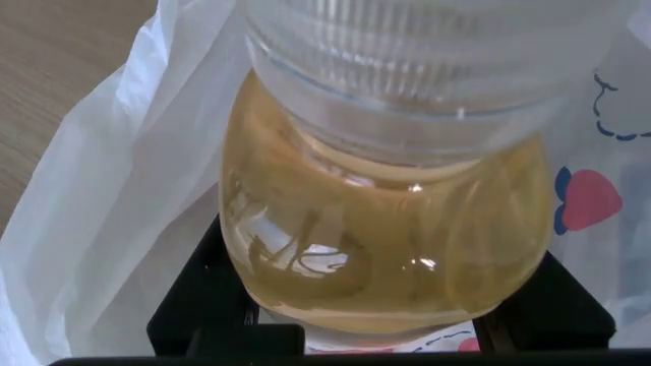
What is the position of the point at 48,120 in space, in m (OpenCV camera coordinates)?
(-0.226, -0.050, 0.264)

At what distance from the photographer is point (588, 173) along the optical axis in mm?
150

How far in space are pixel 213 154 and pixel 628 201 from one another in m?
0.203

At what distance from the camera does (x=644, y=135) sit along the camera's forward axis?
14.0 centimetres

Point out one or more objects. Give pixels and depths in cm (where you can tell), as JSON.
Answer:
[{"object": "printed package", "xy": [600, 183], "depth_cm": 14.7}, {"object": "bottle", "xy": [387, 203]}]

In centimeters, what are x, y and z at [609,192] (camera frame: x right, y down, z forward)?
(12.7, 0.5, 14.5)

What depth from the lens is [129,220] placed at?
0.176m

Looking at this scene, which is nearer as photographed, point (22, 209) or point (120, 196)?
point (120, 196)

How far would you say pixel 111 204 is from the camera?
167mm

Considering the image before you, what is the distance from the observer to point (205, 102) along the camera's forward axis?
0.622 feet

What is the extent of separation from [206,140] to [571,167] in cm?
18.9

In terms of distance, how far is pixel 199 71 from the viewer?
0.613 feet

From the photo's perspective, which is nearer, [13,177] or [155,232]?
[155,232]

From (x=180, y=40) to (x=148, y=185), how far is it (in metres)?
0.084

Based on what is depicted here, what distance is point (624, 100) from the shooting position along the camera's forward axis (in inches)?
5.74

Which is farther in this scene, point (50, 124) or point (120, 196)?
point (50, 124)

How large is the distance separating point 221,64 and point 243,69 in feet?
0.044

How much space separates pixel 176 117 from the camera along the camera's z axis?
0.604ft
